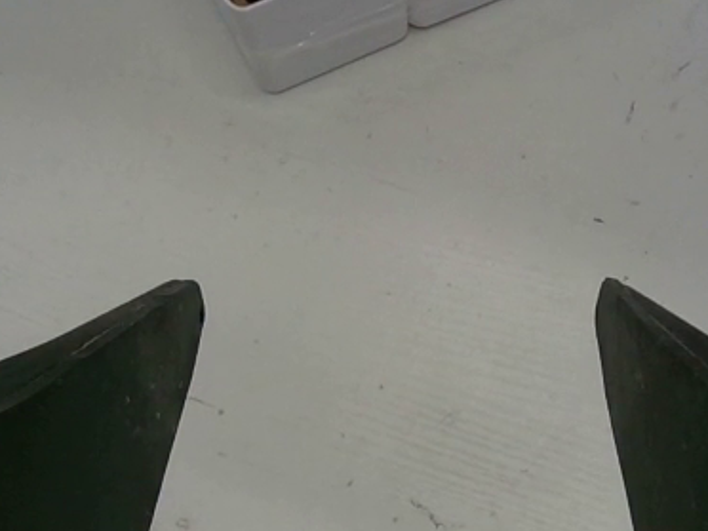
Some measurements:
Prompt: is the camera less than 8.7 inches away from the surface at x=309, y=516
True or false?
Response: False

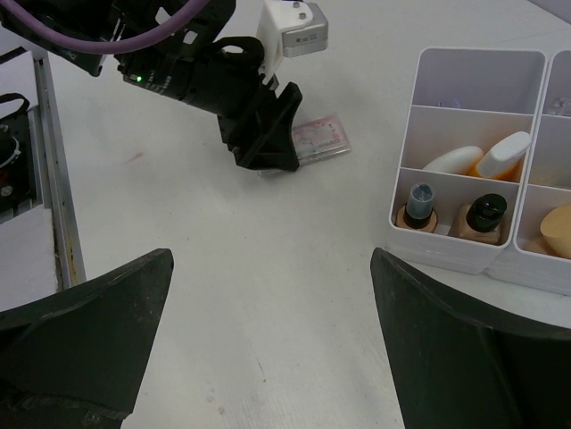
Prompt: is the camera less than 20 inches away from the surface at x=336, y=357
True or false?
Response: True

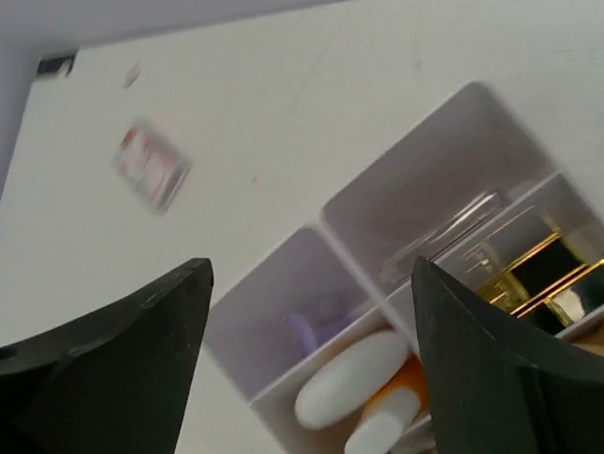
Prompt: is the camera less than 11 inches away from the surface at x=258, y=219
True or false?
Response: False

